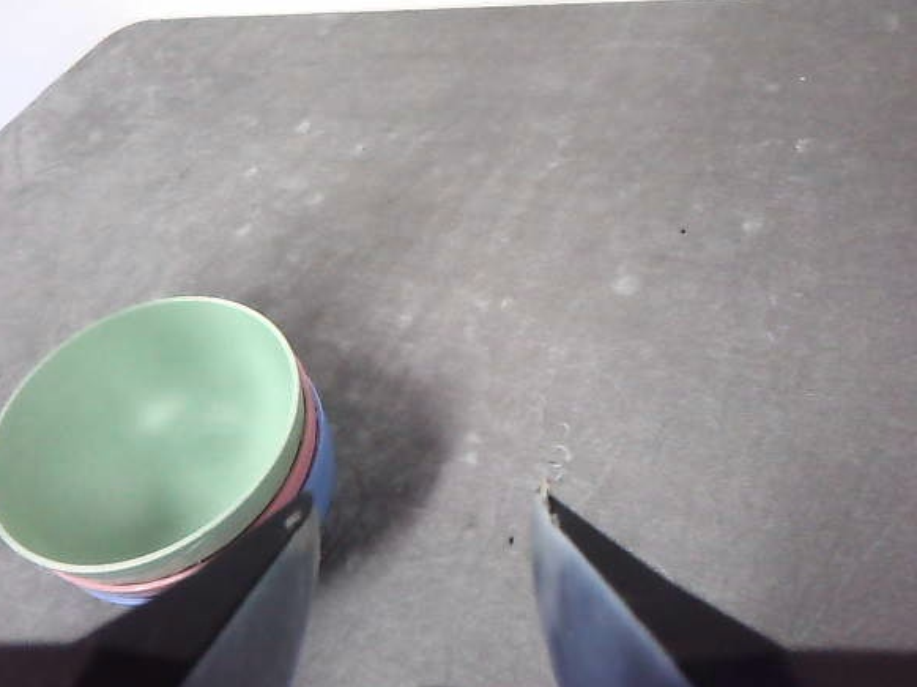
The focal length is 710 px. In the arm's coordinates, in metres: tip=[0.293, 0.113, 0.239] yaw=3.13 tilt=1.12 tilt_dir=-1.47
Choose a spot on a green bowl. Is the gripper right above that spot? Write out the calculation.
Green bowl: at (148, 438)
Going straight down, the gripper lands: below the picture
Error right in the picture ~ -0.202 m
Error up in the picture ~ 0.178 m
Picture right, in the arm's axes = (cos(yaw), sin(yaw)) = (cos(3.13), sin(3.13)) = (-1.000, 0.012)
Picture up, in the arm's axes = (-sin(yaw), cos(yaw)) = (-0.012, -1.000)
Move = error right * picture right + error up * picture up = -0.202 * (-1.000, 0.012) + 0.178 * (-0.012, -1.000) = (0.200, -0.180) m
Goal = tip + move = (0.293, 0.113) + (0.200, -0.180) = (0.493, -0.067) m
Length of the move = sqrt(0.200**2 + (-0.180)**2) = 0.269 m
Lined up (within 0.02 m)? 0.269 >= 0.02, so no
